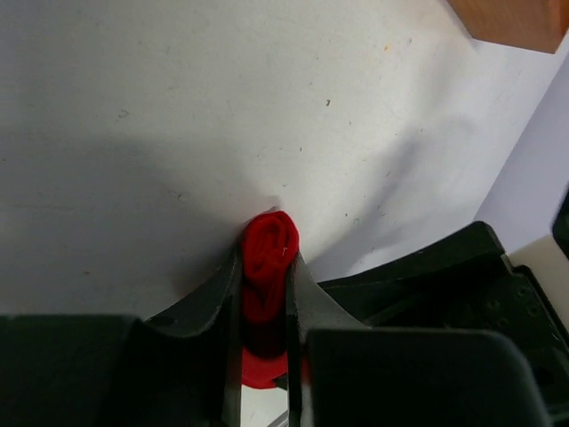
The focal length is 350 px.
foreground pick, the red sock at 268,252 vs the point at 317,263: red sock at 268,252
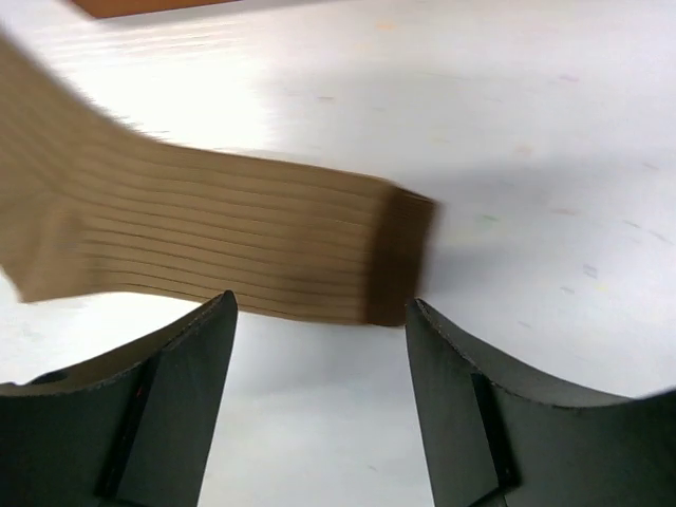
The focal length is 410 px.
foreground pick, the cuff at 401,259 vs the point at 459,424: point at 459,424
